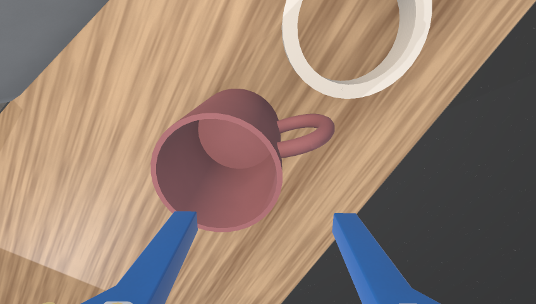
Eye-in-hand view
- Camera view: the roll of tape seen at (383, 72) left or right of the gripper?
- It's right for the roll of tape seen at (383, 72).
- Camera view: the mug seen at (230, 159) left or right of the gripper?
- It's left for the mug seen at (230, 159).
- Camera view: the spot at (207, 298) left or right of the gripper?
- It's left for the spot at (207, 298).
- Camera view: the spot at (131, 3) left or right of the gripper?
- It's left for the spot at (131, 3).
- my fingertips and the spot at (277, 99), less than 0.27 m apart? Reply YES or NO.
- YES.
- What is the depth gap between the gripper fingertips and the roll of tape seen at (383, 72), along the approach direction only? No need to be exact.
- Roughly 0.10 m ahead of the tips.
